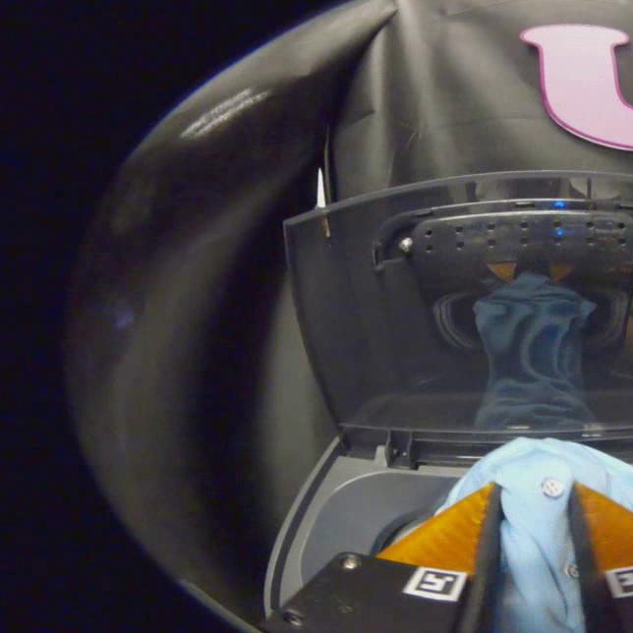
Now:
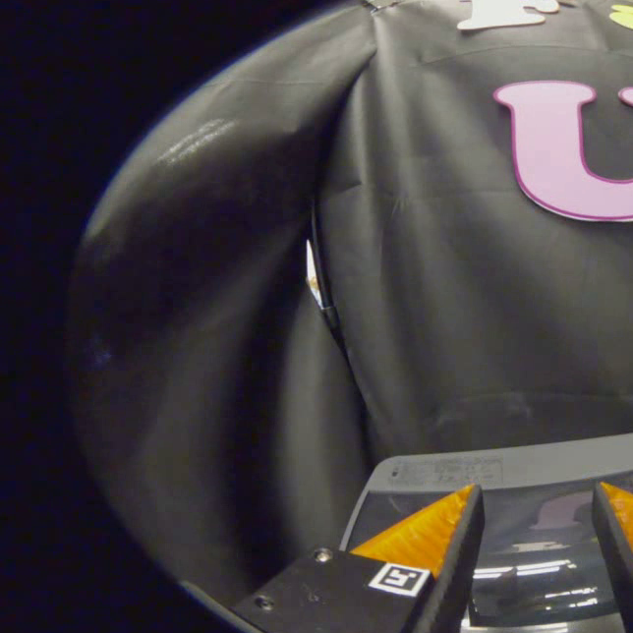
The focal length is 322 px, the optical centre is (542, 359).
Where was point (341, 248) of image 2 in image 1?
[350, 171]
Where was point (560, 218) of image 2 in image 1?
[595, 146]
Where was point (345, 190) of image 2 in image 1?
[358, 119]
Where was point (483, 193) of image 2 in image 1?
[509, 119]
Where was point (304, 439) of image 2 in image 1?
[293, 373]
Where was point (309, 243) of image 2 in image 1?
[320, 172]
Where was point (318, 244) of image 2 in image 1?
[329, 173]
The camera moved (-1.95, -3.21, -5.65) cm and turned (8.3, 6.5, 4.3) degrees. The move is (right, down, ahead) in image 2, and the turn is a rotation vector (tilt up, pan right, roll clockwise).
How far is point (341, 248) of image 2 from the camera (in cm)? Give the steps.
Same point in image 1: (350, 171)
Lens distortion: too large to triangulate
Depth ≈ 33.9 cm
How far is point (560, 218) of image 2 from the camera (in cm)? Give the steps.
Same point in image 1: (595, 146)
Lens distortion: too large to triangulate
Depth ≈ 42.4 cm
